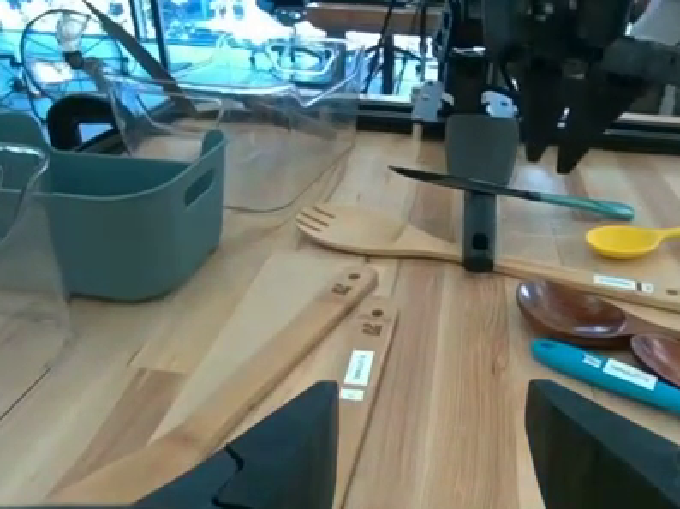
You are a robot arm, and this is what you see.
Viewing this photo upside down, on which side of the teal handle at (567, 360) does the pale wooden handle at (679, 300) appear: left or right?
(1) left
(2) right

(1) left

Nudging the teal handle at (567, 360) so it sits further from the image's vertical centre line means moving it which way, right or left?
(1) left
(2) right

(2) right

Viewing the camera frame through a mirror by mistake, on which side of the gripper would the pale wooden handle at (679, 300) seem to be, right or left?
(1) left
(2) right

(1) left

